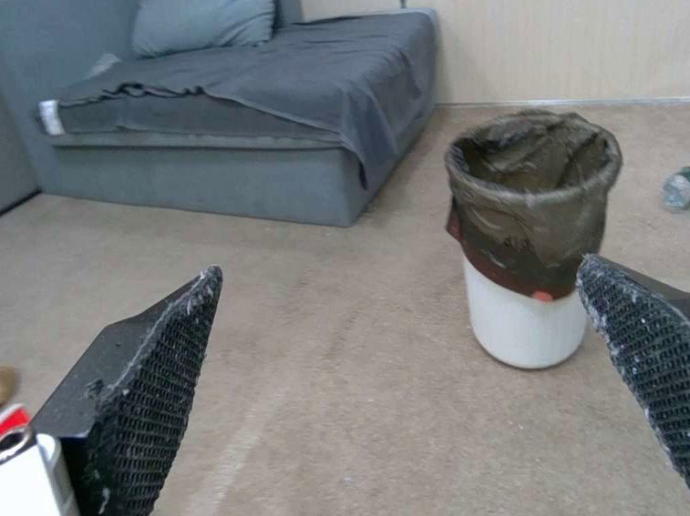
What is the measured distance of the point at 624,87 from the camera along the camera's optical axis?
4.759ft

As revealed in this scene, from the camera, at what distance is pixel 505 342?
74.4 cm

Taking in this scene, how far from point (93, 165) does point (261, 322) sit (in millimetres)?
981

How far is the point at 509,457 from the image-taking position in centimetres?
62.4

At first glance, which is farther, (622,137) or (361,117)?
(622,137)

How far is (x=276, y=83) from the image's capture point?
3.665 ft

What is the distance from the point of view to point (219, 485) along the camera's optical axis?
65.4 cm

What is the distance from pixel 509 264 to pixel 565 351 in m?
0.165

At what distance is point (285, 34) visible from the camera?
1573 millimetres

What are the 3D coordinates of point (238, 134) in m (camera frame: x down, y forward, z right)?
(-0.243, 1.176, -0.278)

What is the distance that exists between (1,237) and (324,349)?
1.172 m

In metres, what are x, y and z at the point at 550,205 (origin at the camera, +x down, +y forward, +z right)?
(-0.054, 0.598, 0.280)

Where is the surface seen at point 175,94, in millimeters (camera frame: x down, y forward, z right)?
(-329, 1205, -453)

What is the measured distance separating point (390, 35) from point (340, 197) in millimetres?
451

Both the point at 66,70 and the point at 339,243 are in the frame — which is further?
the point at 66,70

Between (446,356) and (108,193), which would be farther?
(108,193)

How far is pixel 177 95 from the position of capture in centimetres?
120.3

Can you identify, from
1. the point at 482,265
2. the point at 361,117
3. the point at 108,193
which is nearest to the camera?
the point at 482,265

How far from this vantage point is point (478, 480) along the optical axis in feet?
2.005

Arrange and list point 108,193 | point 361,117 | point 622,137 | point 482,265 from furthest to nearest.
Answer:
point 108,193 > point 622,137 > point 361,117 > point 482,265

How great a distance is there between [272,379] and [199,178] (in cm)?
71.7

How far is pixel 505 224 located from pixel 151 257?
911 millimetres

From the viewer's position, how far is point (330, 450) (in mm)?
688
